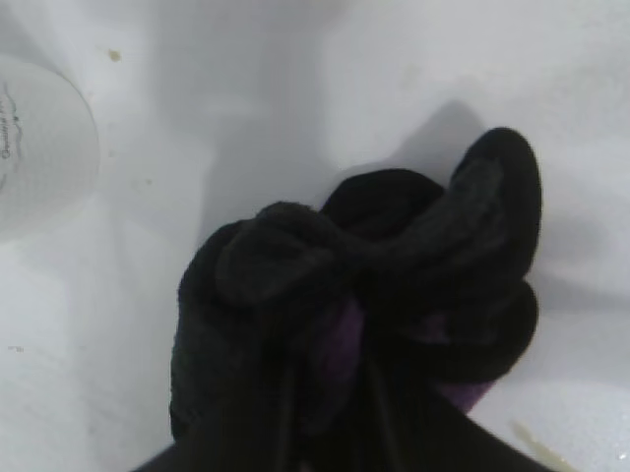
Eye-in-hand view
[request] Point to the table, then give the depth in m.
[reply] (246, 88), 0.14 m
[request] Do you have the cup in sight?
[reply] Yep
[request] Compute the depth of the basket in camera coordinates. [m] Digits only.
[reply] Can't see any basket
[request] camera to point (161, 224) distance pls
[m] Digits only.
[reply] 0.15
